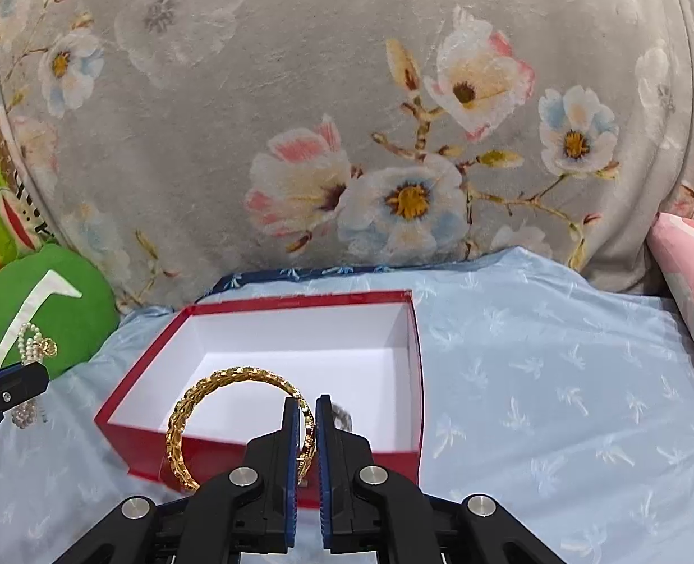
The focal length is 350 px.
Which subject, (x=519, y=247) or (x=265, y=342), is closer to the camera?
(x=265, y=342)

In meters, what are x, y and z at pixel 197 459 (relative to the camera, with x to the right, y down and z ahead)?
(-0.131, 0.156, 0.258)

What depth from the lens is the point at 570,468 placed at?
26.1 cm

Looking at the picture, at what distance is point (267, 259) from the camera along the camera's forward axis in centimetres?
61.1

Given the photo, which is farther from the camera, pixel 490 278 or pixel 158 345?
pixel 490 278

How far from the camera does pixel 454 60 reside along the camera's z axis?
40.5cm

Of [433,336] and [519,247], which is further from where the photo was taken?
[519,247]

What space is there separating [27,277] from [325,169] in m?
0.649

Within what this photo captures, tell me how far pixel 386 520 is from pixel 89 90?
2.188ft

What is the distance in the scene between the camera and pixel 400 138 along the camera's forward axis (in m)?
0.479

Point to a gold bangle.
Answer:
(194, 422)

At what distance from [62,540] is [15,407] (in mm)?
245

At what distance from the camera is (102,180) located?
0.497 metres

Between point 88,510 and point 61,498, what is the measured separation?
5.7 centimetres

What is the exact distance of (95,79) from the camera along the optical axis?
15.35 inches

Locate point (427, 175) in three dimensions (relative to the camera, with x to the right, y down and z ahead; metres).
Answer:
(0.125, -0.164, 0.511)

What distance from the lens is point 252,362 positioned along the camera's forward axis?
1.586 ft

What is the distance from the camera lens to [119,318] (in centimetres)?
66.0
